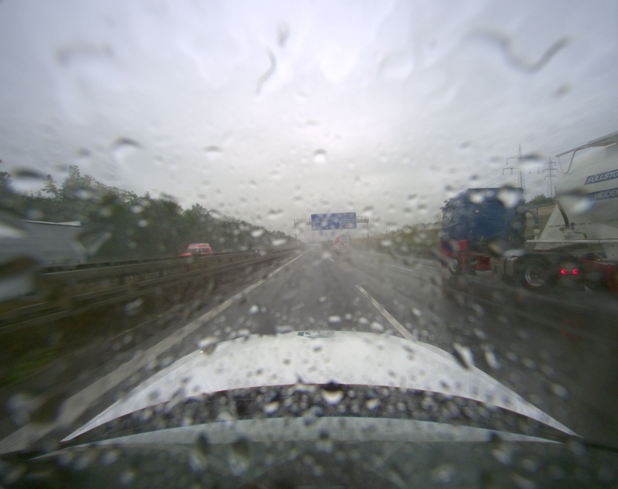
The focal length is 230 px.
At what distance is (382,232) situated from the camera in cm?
6497

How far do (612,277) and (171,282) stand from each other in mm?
10766

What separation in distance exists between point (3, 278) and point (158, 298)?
2.98 metres

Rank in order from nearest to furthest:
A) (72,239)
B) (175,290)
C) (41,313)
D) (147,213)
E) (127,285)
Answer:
(41,313)
(127,285)
(175,290)
(72,239)
(147,213)

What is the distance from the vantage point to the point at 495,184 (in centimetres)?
884

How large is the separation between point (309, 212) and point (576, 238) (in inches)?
2427

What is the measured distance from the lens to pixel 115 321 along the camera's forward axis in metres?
4.62

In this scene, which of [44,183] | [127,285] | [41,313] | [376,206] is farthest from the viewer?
[376,206]

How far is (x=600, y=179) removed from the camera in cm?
507

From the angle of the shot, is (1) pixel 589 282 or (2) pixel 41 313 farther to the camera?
(1) pixel 589 282

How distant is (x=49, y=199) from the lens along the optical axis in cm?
2685

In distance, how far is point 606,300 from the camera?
5.12 meters

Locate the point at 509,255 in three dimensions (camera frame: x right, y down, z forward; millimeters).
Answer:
(7100, 455, 8376)

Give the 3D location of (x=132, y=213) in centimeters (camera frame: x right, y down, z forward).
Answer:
(-2971, -474, 3794)

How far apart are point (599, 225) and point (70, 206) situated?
44591 millimetres

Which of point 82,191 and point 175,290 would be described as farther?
point 82,191

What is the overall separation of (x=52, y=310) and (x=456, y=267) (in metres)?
12.4

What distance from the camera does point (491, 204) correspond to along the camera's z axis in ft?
28.7

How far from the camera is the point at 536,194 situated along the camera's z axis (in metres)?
8.76

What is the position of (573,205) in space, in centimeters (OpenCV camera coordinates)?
(686, -97, 610)

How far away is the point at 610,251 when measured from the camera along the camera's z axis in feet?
19.1

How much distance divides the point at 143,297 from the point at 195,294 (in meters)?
1.28

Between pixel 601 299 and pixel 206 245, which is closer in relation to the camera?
pixel 601 299
